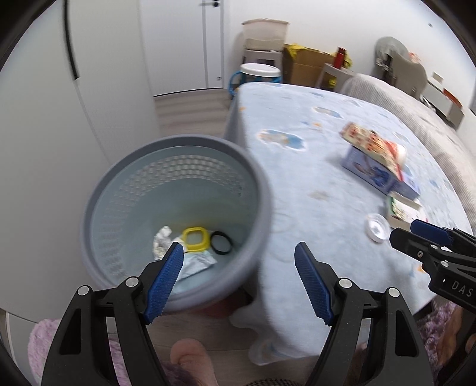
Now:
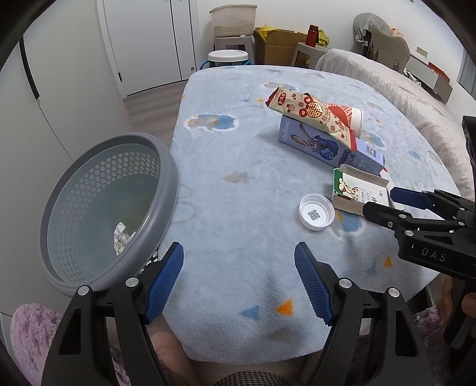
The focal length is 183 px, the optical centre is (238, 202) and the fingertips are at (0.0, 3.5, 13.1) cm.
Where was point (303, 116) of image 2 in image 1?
[368, 149]
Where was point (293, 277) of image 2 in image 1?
[367, 276]
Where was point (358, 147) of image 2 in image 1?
[403, 178]
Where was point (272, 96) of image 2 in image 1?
[346, 129]
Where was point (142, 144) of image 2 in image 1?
[217, 149]
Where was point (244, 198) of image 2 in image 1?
[328, 213]
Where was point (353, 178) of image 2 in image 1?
[400, 203]
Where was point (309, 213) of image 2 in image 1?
[373, 229]
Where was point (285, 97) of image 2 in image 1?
[355, 131]
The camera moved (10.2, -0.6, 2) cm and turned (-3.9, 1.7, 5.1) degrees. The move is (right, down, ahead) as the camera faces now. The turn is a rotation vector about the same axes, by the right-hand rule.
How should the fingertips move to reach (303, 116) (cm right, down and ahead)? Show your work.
Same point in image 1: (368, 149)
Lens distortion: too large to triangulate
Estimated depth: about 19.4 cm
Right of the camera: about 7.7 cm
Down from the camera: about -10.5 cm
Offset = (right, down, depth) - fingertips = (7.7, -10.5, 19.4) - (0.0, 3.5, 13.1) = (7.7, -14.0, 6.3) cm
Between the fingers? no
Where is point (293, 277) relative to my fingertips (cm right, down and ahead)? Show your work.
Same point in image 1: (367, 276)
Lens distortion: too large to triangulate
Estimated depth: about 15.1 cm
Right of the camera: about 4.9 cm
Down from the camera: about 6.8 cm
Offset = (right, down, depth) - fingertips = (4.9, 6.8, 15.1) - (0.0, 3.5, 13.1) = (4.9, 3.3, 2.0) cm
Between the fingers? no
